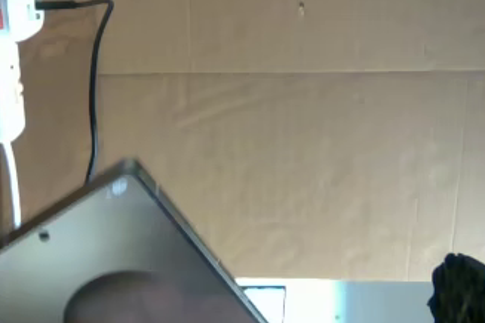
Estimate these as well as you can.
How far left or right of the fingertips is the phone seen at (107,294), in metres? 0.033 left
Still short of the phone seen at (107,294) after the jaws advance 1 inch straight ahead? Yes
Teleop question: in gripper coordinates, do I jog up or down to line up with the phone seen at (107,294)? down
